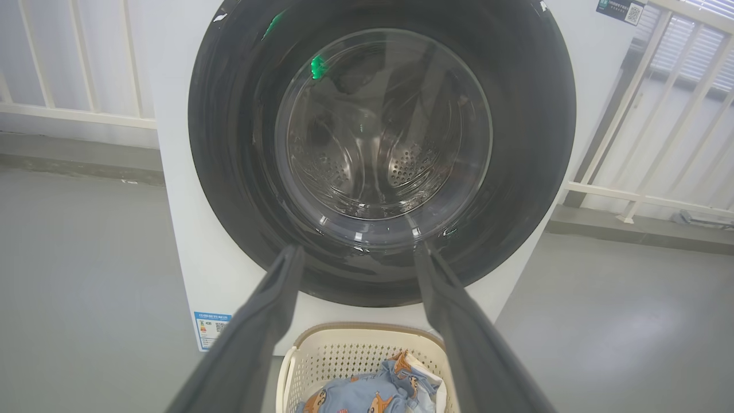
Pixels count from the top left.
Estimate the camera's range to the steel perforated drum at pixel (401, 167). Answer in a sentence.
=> I'd estimate 0.438 meters.
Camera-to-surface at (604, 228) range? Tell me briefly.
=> About 1.354 meters.
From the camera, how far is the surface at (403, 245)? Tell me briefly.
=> 0.450 meters or so.
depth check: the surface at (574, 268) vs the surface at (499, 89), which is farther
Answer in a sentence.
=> The surface at (574, 268) is the more distant one.
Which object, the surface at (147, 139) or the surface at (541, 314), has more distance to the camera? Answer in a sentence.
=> The surface at (147, 139) is further.
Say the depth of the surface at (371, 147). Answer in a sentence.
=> It's about 0.422 meters away.
